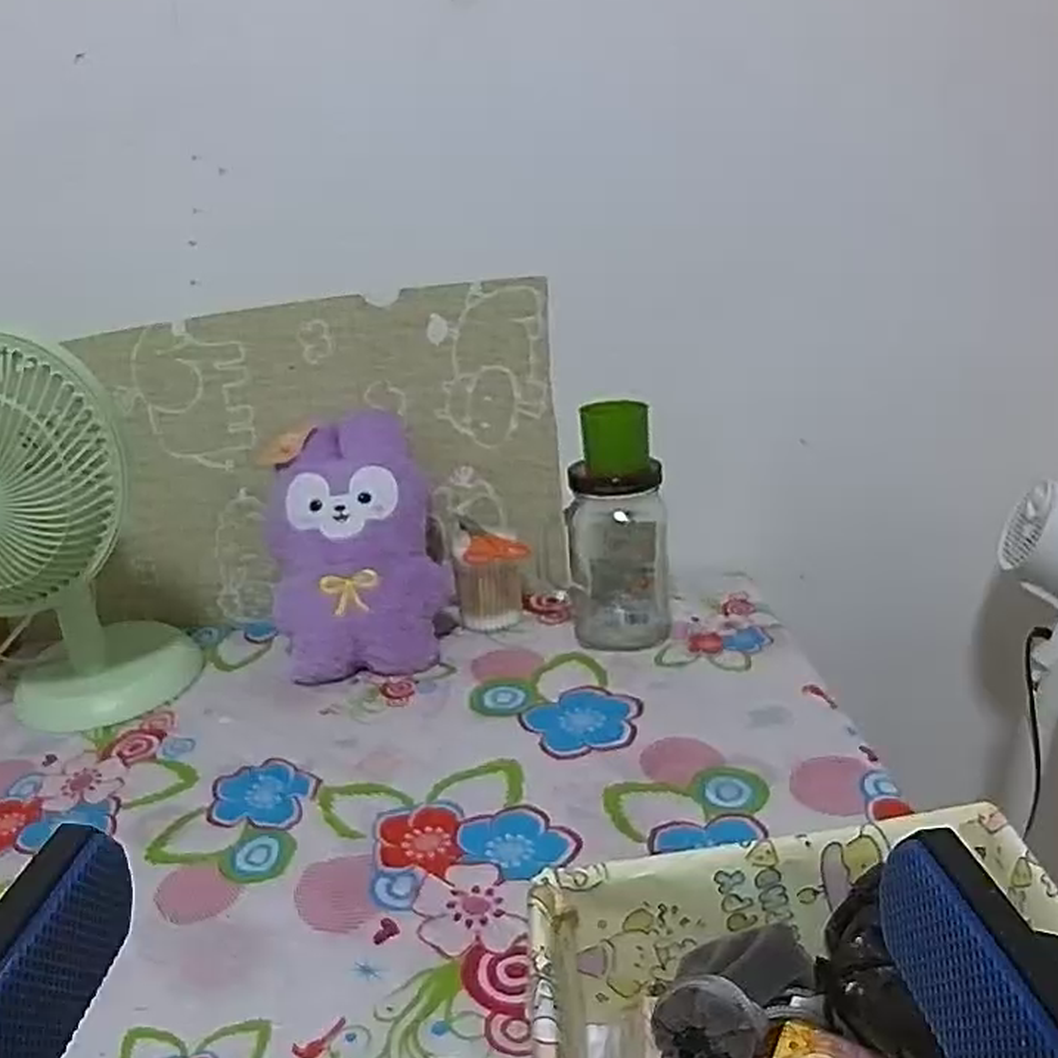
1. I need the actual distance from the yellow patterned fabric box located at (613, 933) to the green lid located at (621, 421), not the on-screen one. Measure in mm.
412
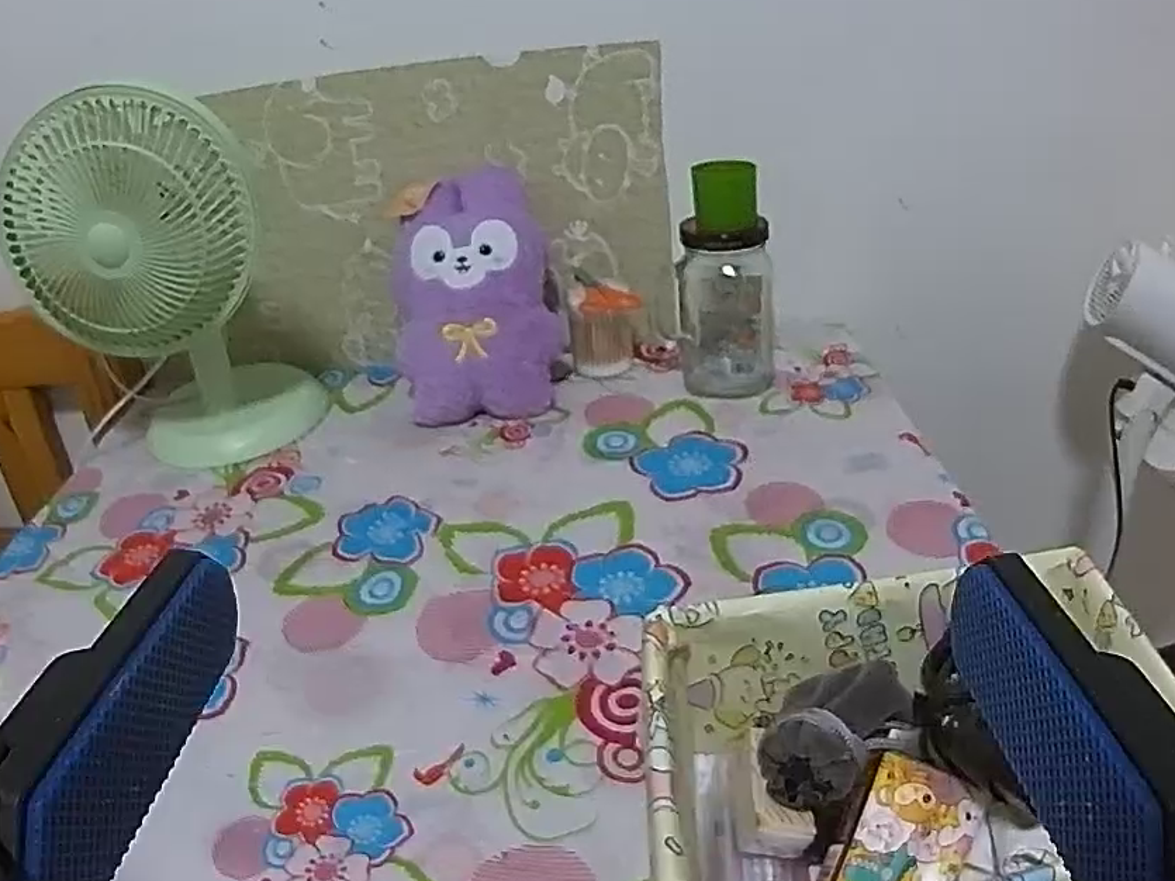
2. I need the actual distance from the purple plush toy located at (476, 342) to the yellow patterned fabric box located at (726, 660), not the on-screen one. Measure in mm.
408
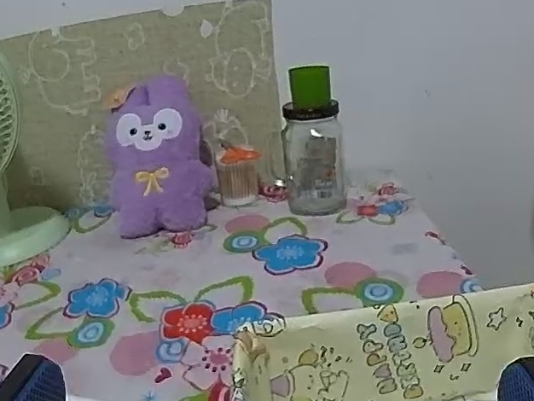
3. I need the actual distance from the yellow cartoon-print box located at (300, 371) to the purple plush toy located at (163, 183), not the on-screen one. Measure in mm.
408
